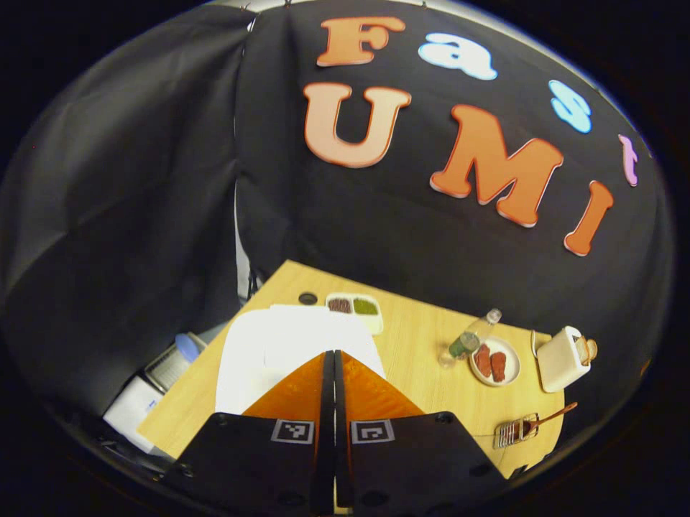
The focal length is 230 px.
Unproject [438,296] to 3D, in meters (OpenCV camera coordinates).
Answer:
(0.341, 0.157, 0.779)

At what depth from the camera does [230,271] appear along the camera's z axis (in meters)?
1.08

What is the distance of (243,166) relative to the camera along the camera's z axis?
788 mm

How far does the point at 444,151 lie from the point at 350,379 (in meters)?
0.63

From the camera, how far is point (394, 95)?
18.45 inches

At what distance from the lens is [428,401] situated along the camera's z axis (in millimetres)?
406

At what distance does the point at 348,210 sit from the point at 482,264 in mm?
482

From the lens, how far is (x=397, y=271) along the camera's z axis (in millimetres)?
783

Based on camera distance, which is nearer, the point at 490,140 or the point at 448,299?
the point at 490,140

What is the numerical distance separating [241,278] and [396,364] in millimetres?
1076

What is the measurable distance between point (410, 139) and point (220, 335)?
77.4 cm

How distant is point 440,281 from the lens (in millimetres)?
740

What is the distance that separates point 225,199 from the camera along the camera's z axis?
0.83m

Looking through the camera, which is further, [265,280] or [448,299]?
[265,280]

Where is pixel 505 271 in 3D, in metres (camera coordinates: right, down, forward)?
(0.521, 0.046, 0.610)

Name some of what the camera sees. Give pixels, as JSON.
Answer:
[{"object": "spoon", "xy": [550, 418]}, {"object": "clear bottle", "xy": [471, 337]}, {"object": "white rice cooker", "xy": [274, 345]}]

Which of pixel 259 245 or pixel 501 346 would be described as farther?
pixel 259 245

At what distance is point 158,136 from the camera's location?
394 mm
